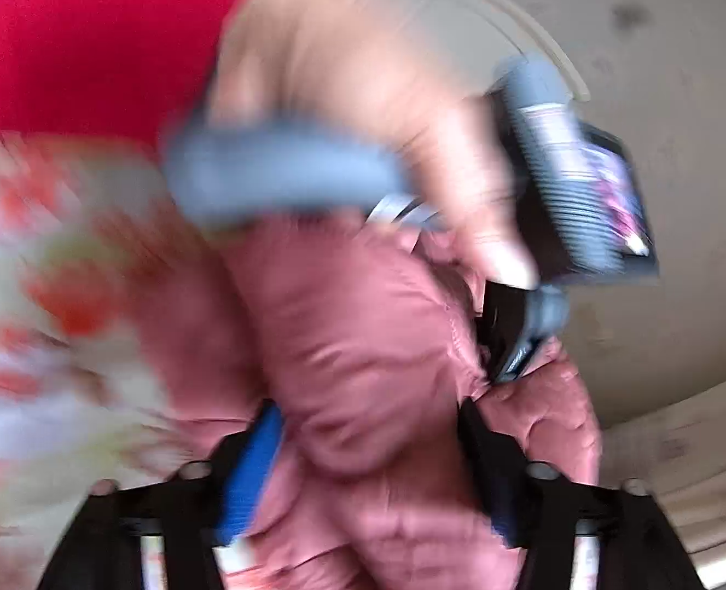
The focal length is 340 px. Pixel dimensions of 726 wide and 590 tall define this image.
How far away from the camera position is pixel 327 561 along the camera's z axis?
4.24 inches

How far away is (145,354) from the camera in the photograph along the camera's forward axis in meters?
0.141

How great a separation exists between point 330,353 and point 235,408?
0.067 m

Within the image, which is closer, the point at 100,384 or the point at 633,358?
the point at 100,384

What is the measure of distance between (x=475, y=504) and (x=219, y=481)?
76mm

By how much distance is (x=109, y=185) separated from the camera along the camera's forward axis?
162 mm

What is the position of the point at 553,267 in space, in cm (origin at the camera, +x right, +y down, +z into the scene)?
(5.8, -0.9, 9.2)

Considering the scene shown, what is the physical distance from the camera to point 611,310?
2.782ft

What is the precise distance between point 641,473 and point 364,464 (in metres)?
0.886

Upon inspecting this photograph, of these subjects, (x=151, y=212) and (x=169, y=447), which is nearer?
(x=169, y=447)

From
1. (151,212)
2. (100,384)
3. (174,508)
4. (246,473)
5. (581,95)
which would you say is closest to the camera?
(174,508)

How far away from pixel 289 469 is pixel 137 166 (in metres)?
0.214

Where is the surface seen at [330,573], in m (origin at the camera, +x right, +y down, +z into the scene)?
(-0.014, 0.115, 0.105)

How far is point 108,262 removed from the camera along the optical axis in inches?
5.82

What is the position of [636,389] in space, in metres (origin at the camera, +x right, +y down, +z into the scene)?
(0.888, 0.288, 0.799)

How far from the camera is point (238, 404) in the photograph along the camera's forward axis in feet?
0.457

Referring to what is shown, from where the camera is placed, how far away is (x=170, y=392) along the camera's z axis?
13.8 centimetres

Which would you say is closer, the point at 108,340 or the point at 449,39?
the point at 108,340

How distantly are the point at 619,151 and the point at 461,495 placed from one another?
0.204 metres

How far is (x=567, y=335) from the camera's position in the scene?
3.117ft

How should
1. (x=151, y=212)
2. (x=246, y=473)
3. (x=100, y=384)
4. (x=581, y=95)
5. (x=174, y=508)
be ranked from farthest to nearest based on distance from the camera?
(x=581, y=95) > (x=151, y=212) > (x=100, y=384) > (x=246, y=473) > (x=174, y=508)

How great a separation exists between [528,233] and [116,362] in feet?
0.597

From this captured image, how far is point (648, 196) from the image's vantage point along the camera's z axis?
0.718 metres
